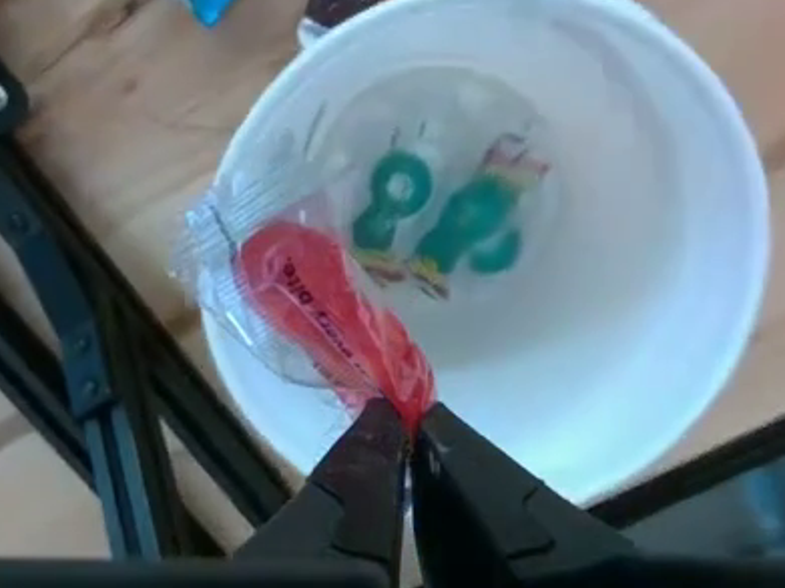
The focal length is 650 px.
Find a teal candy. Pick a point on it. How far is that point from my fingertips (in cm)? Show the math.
Where the fingertips would meet: pixel (410, 435), depth ≈ 11.0 cm
Teal candy: pixel (400, 163), depth ≈ 26.1 cm
Forward = object depth - fingertip depth = 26.1 - 11.0 = 15.1 cm
Right of the fingertips ≈ 1.0 cm
Down from the fingertips ≈ -8.2 cm
Total distance = √(forward² + right² + down²) = √(15.1² + 1.0² + (-8.2)²) = 17.2 cm
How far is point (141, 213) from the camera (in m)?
0.288
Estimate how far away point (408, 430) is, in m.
0.093
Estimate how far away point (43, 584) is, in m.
0.035
